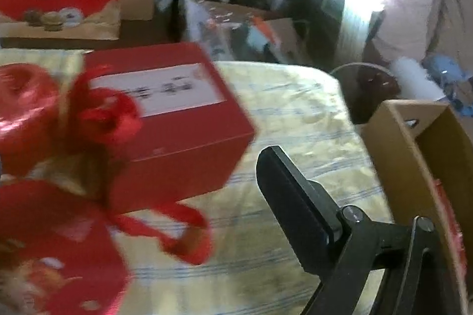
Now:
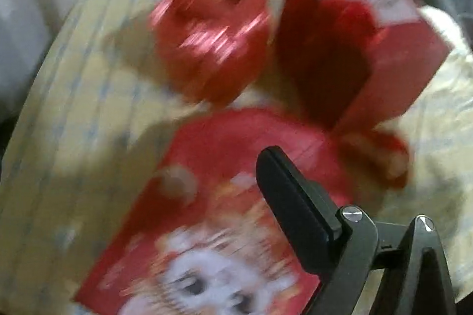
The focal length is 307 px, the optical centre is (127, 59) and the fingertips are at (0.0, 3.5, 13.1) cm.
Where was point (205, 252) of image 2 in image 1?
out of view
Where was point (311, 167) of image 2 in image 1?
[80, 241]
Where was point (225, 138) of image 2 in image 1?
[5, 207]
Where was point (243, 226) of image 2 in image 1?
[12, 279]
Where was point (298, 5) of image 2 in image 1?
[77, 93]
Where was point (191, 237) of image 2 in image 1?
out of view
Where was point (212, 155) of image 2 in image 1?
out of view
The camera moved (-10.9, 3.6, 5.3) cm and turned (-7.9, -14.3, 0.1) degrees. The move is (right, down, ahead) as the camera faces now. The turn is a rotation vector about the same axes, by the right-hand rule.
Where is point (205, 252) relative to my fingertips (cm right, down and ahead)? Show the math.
Match in image 1: out of view, so can't triangulate
Depth by eye: about 14.9 cm
Right of the camera: about 4.6 cm
Down from the camera: about 11.2 cm
Offset = (right, down, depth) - fingertips = (4.6, 11.2, 14.9) - (0.0, 3.5, 13.1) = (4.6, 7.7, 1.8) cm
Between the fingers? no
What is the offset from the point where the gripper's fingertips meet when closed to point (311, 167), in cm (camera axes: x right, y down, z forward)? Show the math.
Match in image 1: (80, 241)
Lens distortion: too large to triangulate
Depth by eye: about 17.4 cm
Right of the camera: about 12.7 cm
Down from the camera: about 7.4 cm
Offset = (right, down, depth) - fingertips = (12.7, 7.4, 17.4) - (0.0, 3.5, 13.1) = (12.7, 3.9, 4.3) cm
Between the fingers? no
